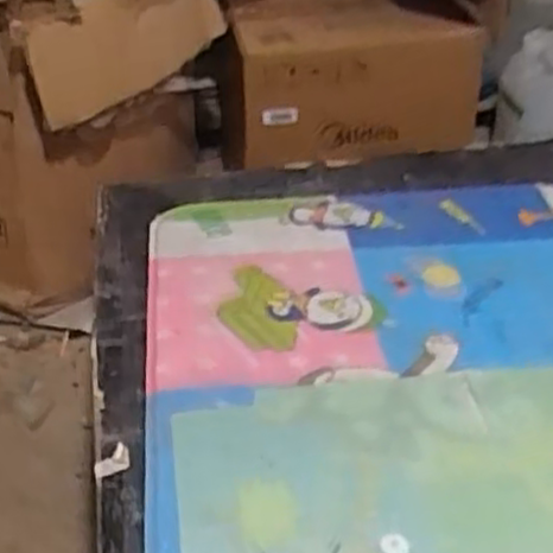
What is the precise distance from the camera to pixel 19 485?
104.1cm

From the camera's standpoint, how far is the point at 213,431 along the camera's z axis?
0.71m

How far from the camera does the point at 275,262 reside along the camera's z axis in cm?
91.6

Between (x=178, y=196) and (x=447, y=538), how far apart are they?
52.9 cm

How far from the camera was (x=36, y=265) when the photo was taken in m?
1.21

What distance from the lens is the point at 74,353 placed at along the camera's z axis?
123.1 centimetres

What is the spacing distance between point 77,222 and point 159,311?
0.40 metres

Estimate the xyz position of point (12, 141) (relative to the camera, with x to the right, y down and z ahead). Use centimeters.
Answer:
(-34.1, -17.4, 112.6)

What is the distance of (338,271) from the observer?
0.91 metres

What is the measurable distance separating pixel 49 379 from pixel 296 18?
0.66 meters

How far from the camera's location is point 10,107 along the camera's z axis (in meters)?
1.10

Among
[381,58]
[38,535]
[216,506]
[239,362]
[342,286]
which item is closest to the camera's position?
[216,506]

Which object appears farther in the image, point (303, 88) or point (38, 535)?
point (303, 88)

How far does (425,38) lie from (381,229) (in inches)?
17.25

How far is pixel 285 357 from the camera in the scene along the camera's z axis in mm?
794

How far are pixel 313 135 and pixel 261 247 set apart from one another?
47.5 cm

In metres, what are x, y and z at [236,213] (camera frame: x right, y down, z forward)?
(-0.046, -0.071, 1.009)

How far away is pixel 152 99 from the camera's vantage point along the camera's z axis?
118.4 cm

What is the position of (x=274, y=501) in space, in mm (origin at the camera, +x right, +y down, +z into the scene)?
(-2, 164, 646)

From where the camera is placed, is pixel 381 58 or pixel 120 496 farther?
pixel 381 58

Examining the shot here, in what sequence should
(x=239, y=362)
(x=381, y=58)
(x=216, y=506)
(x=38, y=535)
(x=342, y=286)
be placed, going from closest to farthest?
(x=216, y=506), (x=239, y=362), (x=342, y=286), (x=38, y=535), (x=381, y=58)

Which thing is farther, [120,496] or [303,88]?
[303,88]

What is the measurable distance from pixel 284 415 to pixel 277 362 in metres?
0.07
